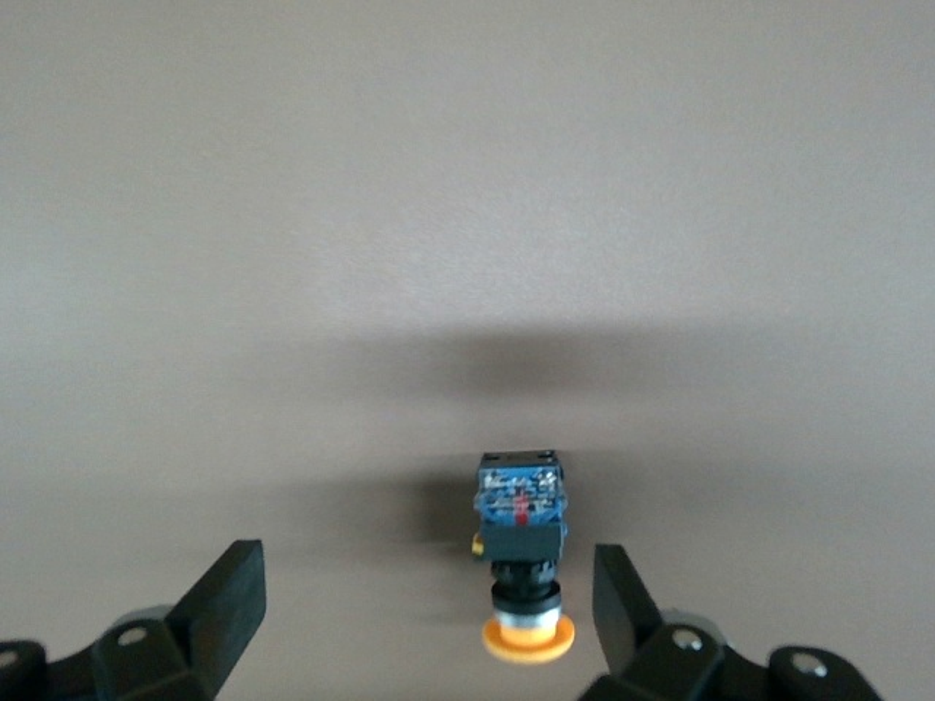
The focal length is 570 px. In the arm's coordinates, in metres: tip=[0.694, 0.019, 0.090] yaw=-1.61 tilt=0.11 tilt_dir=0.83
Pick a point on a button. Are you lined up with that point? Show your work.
Button: pixel (523, 549)
Going straight down, the gripper lands at: (462, 478)
Error right in the image ~ 0.027 m
Error up in the image ~ -0.021 m
Image right, in the arm's axes = (cos(yaw), sin(yaw)) = (cos(-1.61), sin(-1.61)) = (-0.039, -0.999)
Image up, in the arm's axes = (-sin(yaw), cos(yaw)) = (0.999, -0.039)
Move = error right * image right + error up * image up = 0.027 * (-0.039, -0.999) + (-0.021) * (0.999, -0.039) = (-0.022, -0.026) m
Goal = tip + move = (0.694, 0.019) + (-0.022, -0.026) = (0.672, -0.007) m
Length of the move = sqrt((-0.022)**2 + (-0.026)**2) = 0.034 m
Lined up (within 0.02 m)? 0.034 >= 0.02, so no
